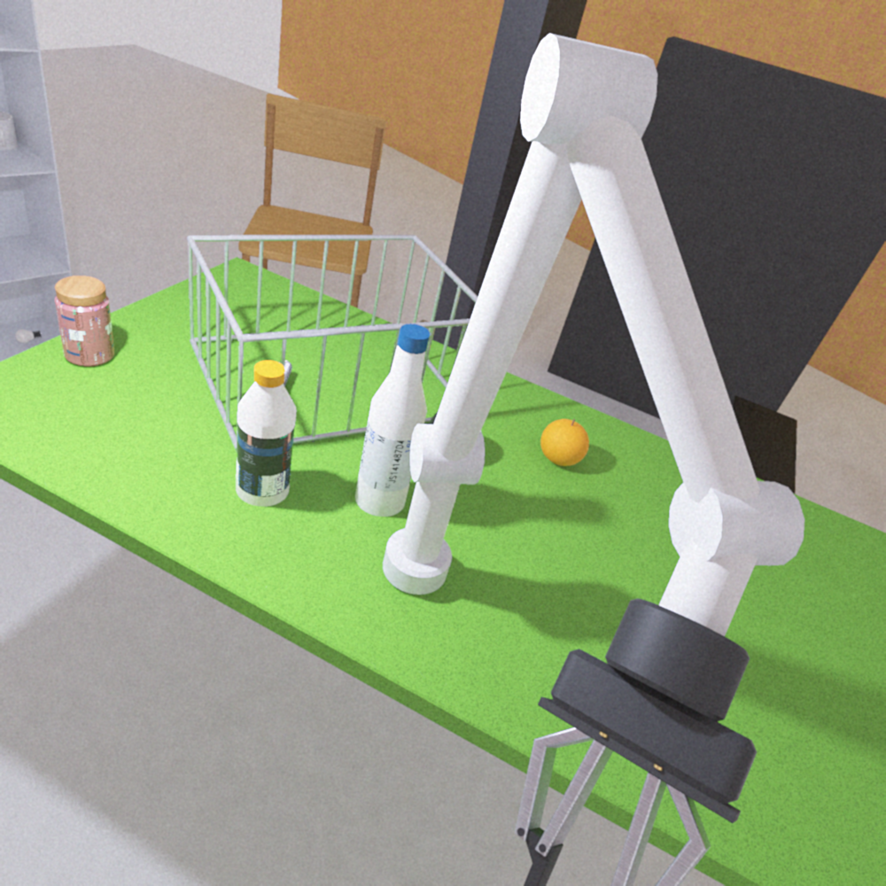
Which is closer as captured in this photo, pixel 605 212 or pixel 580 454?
pixel 605 212

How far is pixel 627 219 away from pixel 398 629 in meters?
0.45

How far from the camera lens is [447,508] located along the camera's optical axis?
65.5 centimetres

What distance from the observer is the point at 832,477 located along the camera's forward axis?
9.127 feet

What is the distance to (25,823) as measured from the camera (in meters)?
1.26

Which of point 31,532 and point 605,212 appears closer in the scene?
point 605,212

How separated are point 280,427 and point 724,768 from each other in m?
0.50

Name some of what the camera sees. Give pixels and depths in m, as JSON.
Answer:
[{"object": "jar", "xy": [84, 321], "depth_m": 0.843}]

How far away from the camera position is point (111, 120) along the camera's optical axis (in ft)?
14.03

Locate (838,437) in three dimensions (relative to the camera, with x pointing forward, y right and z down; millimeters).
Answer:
(3059, 1787, -26)

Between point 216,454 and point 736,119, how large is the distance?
214.8 cm

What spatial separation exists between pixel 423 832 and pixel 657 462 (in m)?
0.94

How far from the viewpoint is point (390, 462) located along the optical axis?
0.74 metres

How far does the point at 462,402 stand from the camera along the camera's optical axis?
552 millimetres

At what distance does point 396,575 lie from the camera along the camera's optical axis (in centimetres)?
69.9

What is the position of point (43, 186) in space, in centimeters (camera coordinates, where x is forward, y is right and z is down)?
(208.9, -123.1, -79.1)

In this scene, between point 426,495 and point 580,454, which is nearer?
point 426,495

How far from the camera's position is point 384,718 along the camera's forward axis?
157.1 centimetres
